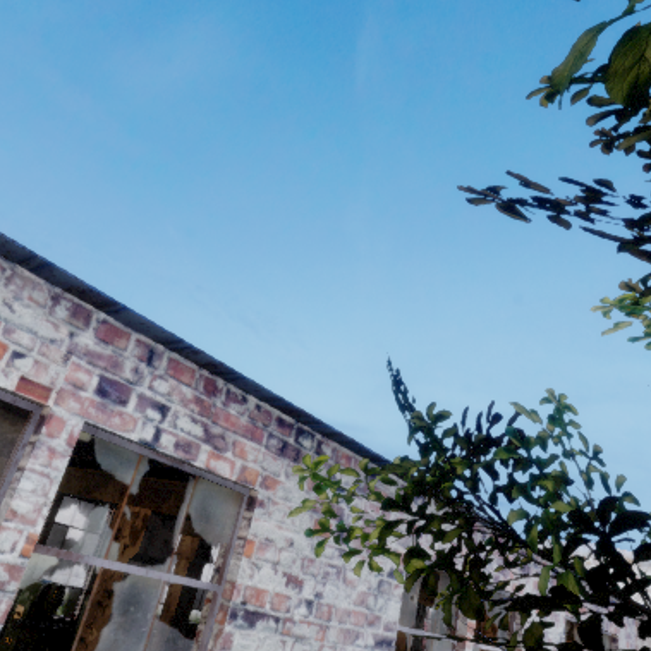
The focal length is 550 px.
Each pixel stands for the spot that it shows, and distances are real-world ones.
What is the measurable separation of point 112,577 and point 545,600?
231 inches

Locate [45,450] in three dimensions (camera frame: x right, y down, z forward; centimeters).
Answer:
(-175, 79, 328)

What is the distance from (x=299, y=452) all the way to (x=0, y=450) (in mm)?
9201

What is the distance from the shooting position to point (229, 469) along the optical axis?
4.42 metres

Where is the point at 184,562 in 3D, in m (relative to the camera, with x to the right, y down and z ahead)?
(-3.90, 6.50, 14.59)

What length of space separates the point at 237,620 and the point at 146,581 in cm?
329

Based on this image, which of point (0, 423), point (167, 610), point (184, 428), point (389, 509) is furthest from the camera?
point (167, 610)

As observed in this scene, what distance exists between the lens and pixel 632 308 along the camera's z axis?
3684 mm

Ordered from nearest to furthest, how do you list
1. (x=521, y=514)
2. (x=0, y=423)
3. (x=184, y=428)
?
(x=521, y=514) → (x=184, y=428) → (x=0, y=423)

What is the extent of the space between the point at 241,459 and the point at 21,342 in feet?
6.60

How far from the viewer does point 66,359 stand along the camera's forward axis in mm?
3448

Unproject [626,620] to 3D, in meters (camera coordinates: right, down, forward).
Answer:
(6.98, 6.97, 13.33)

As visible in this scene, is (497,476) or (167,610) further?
(167,610)

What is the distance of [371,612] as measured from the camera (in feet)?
18.7

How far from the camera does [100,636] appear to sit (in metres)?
6.46

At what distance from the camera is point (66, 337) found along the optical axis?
3464 millimetres

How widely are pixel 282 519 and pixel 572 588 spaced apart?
97.4 inches

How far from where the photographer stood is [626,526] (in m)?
2.71

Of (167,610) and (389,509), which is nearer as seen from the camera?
(389,509)

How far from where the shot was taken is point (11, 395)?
3267mm

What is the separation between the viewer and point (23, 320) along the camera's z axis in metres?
3.26

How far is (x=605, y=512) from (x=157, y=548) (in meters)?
5.92

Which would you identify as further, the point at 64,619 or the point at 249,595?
the point at 64,619
